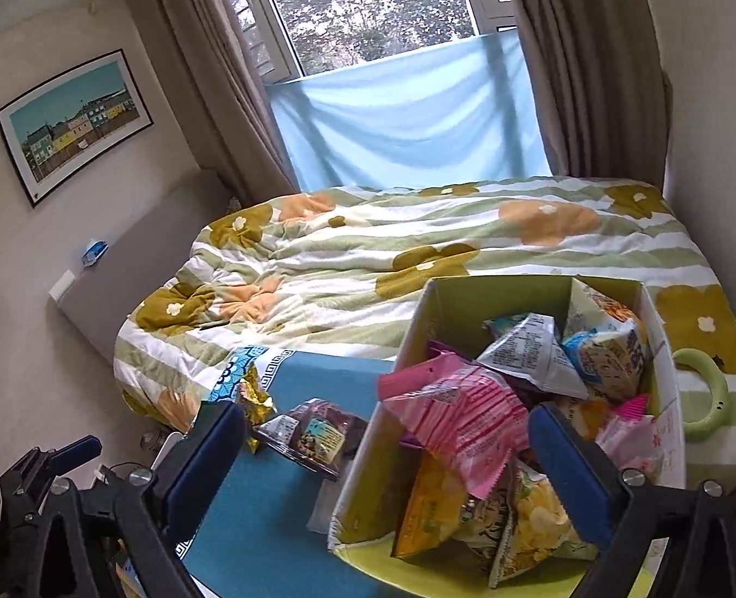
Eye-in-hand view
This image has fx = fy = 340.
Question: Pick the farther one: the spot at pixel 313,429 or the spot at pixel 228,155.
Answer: I think the spot at pixel 228,155.

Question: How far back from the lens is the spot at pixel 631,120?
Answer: The depth is 33.0 inches.

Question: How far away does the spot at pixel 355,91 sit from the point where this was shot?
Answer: 52.1 inches, roughly.

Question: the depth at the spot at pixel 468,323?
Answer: I'd estimate 15.0 inches.

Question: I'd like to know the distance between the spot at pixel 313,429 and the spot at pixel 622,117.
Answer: Somewhere around 56.6 inches.

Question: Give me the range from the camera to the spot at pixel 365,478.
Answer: About 9.4 inches.

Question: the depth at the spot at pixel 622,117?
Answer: Estimated at 34.1 inches.

